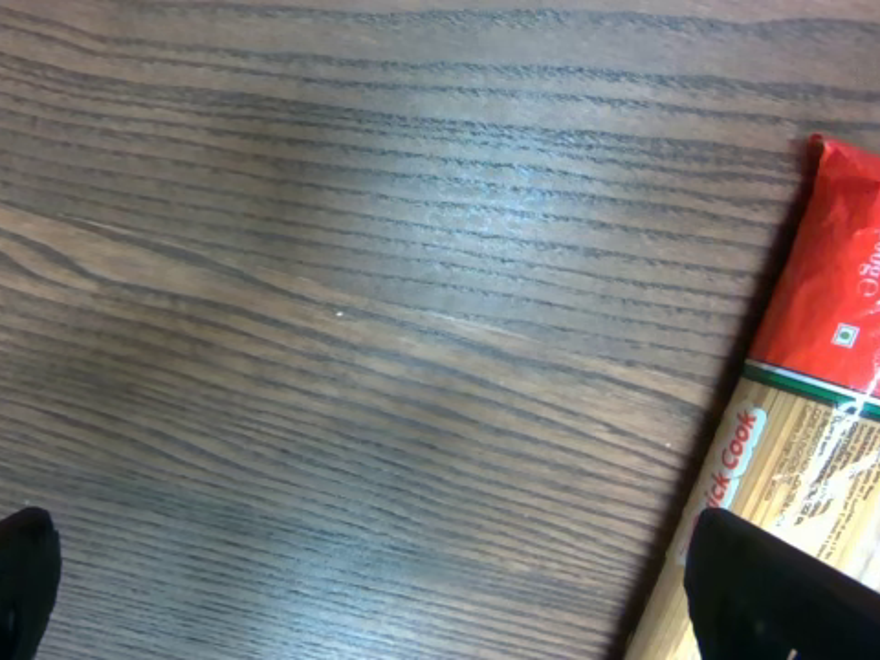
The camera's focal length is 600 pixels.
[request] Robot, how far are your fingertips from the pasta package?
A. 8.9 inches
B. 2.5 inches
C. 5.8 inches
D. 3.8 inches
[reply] C.
